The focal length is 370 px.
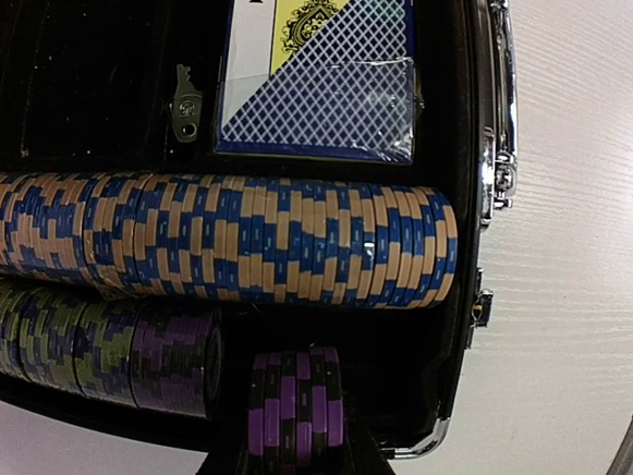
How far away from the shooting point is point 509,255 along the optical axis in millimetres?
151

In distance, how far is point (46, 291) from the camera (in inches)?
4.37

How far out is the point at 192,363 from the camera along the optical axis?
101 millimetres

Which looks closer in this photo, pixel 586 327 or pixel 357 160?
pixel 357 160

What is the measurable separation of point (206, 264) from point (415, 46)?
3.91 inches

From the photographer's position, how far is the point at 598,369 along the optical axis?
162 millimetres

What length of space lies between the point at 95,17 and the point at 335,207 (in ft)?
0.442

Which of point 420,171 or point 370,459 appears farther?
point 420,171

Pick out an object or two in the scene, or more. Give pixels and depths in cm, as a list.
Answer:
- small key (185, 104): 12.9 cm

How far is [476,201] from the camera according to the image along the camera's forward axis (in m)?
0.108

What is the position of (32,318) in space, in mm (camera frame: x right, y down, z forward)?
(-97, 29, 100)

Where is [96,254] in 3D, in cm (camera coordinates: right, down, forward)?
(-6.4, 0.5, 9.5)

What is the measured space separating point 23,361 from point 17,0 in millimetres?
150

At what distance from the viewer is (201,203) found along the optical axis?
0.321ft

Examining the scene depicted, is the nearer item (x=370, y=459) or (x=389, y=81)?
(x=370, y=459)

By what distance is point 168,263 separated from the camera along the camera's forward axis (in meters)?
0.097

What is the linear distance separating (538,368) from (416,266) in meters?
0.119

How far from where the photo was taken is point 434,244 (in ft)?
0.327
